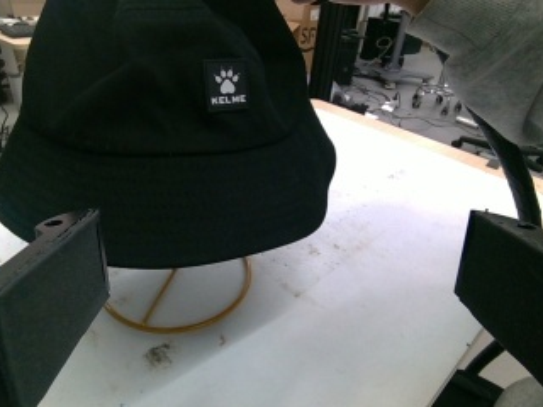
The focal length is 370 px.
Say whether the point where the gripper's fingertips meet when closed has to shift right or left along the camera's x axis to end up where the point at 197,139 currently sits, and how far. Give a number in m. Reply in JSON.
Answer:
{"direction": "left", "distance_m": 0.050}

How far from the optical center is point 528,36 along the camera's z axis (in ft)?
0.80

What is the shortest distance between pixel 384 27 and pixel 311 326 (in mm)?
3828

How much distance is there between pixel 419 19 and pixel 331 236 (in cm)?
26.6

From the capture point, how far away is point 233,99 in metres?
0.25

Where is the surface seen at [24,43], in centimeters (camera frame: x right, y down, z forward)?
(-86.9, -56.5, 122.6)

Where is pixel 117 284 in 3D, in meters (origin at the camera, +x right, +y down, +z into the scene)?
(-0.156, 0.082, 0.363)

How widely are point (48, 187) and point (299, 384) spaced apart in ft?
0.78

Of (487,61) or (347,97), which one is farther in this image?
(347,97)

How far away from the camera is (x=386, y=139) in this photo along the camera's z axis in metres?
0.76

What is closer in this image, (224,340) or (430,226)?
(224,340)

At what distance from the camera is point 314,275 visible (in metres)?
0.41

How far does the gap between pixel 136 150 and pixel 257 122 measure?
0.08 m

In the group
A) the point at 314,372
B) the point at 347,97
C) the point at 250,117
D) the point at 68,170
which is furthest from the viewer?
the point at 347,97

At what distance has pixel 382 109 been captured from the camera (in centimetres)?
299.4

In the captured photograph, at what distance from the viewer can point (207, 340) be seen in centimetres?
32.3

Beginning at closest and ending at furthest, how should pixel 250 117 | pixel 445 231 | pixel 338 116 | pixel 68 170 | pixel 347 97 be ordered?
1. pixel 68 170
2. pixel 250 117
3. pixel 445 231
4. pixel 338 116
5. pixel 347 97

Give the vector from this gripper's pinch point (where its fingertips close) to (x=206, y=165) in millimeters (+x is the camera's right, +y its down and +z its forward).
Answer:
(-45, -33, 128)

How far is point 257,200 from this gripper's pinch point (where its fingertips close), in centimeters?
13.6

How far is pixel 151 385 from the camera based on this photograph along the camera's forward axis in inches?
11.13

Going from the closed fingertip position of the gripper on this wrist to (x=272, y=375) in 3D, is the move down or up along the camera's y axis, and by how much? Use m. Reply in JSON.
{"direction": "down", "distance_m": 0.134}

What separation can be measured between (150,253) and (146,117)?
85 mm

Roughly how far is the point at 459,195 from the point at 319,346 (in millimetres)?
385

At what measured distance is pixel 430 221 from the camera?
0.52m

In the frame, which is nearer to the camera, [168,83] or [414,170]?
[168,83]

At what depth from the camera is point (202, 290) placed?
0.37 metres

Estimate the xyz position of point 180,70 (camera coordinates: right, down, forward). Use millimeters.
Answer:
(-58, -85, 232)
